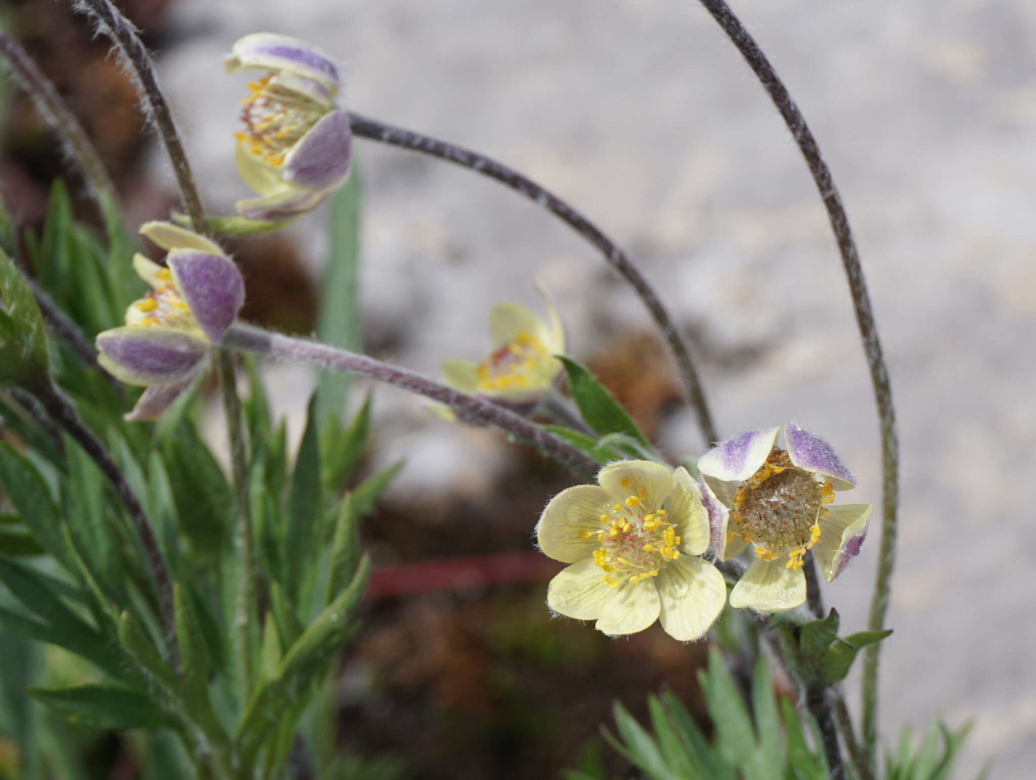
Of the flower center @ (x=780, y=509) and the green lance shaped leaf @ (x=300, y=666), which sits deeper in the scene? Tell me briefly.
My answer is the green lance shaped leaf.

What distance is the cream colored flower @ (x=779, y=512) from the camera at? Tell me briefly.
Depth: 0.16m.

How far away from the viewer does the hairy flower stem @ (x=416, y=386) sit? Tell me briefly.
Around 0.16m.

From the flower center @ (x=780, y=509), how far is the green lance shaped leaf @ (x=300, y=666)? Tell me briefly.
Around 0.07m, point to point.

